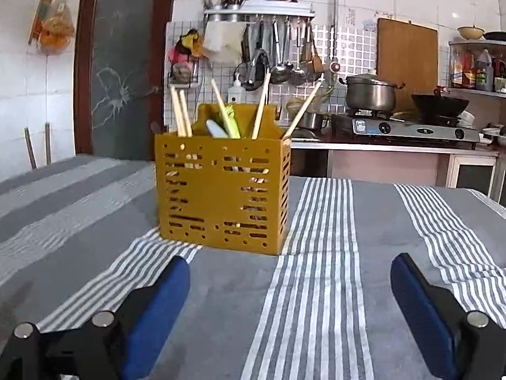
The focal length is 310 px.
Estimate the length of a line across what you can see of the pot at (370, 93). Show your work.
Actual span ≈ 24.1 cm
Edge pixels: (345, 92), (396, 97)
Span in the image = √((396 - 345)² + (97 - 92)²) = 51 px
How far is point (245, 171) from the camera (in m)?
0.322
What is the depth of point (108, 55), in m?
1.499
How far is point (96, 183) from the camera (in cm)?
51.9
